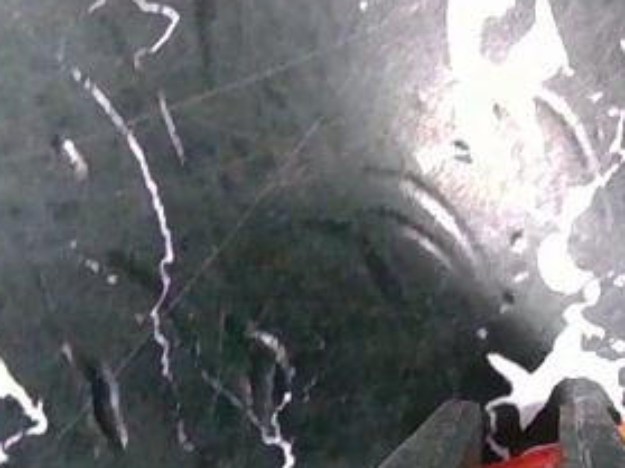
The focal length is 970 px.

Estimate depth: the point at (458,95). about 13.4 cm
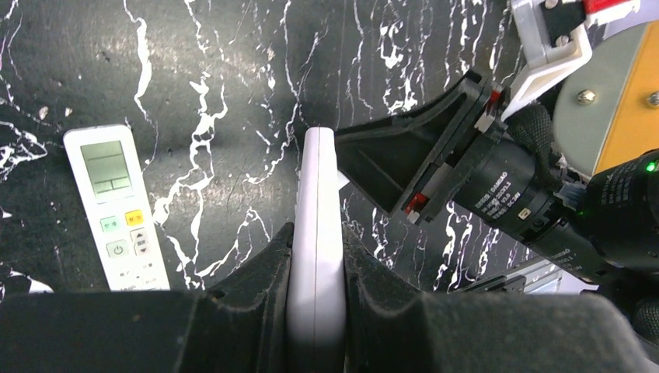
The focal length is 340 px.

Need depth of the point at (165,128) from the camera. about 23.6 cm
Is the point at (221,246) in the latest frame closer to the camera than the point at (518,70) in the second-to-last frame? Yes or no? no
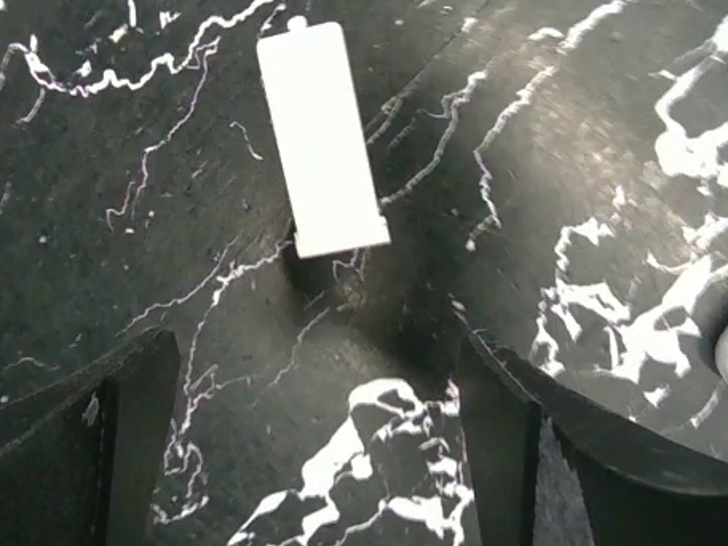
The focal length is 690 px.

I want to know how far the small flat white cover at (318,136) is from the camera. about 19.2 cm
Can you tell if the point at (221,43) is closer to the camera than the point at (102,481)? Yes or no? no
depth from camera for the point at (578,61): about 18.0 cm
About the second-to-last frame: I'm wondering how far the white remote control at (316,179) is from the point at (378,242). about 27.0 cm
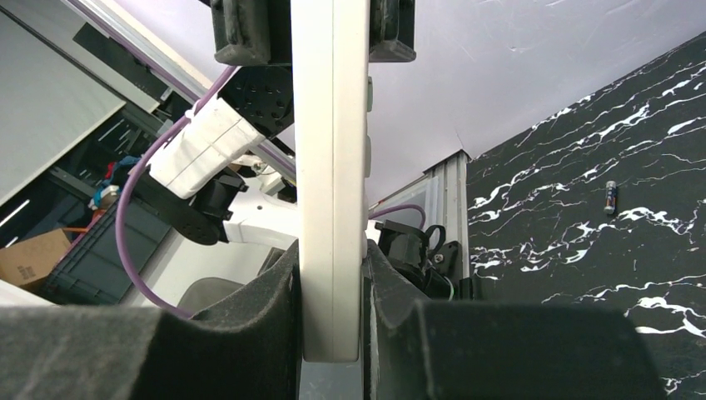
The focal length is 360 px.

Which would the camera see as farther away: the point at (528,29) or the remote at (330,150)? the point at (528,29)
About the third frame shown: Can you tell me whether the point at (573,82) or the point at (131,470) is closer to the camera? the point at (131,470)
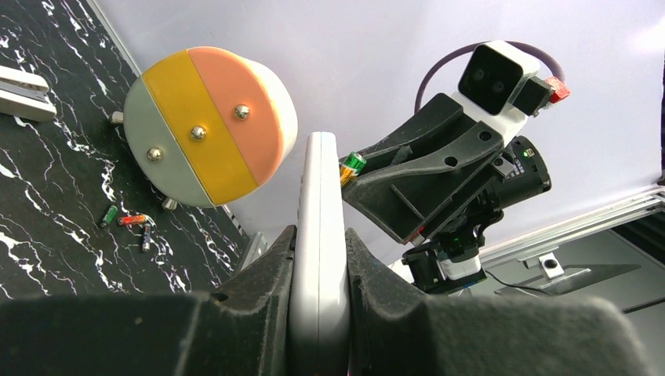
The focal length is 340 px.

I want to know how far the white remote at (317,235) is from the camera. about 10.9 cm
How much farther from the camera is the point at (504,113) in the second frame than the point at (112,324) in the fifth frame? 15.5 cm
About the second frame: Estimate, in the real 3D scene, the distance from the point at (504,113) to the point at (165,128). about 21.9 cm
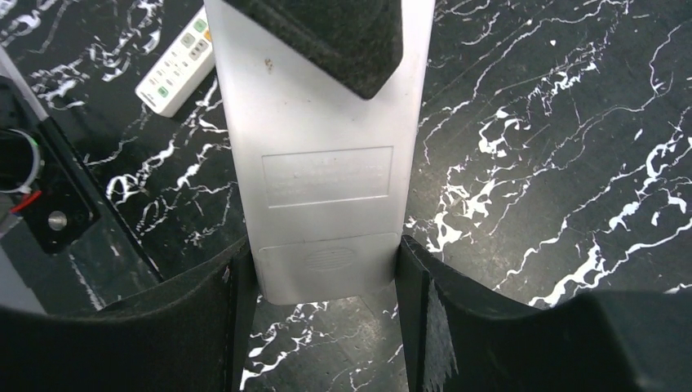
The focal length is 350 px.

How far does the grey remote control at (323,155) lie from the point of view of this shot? about 9.8 cm
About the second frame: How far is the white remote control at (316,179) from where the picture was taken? about 13.9 cm
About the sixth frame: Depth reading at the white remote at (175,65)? about 32.9 cm
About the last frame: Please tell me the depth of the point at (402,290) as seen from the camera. about 12.2 cm
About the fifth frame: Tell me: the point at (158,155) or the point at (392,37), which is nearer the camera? the point at (158,155)
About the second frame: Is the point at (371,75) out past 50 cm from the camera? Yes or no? no
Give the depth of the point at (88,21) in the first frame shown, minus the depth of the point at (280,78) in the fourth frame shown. -13.7 cm
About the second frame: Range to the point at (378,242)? about 39.2 cm
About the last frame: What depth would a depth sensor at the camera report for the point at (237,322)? about 10.6 cm
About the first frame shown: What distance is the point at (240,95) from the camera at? about 13.2 cm
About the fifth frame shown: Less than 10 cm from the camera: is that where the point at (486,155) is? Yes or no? no
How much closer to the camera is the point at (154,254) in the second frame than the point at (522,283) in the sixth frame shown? 6.2 cm
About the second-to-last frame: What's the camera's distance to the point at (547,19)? about 63.2 cm
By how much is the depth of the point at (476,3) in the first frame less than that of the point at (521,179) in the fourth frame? 42.2 cm
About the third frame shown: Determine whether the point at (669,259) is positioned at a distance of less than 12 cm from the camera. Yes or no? no
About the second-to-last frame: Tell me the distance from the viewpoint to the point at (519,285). about 83.7 cm
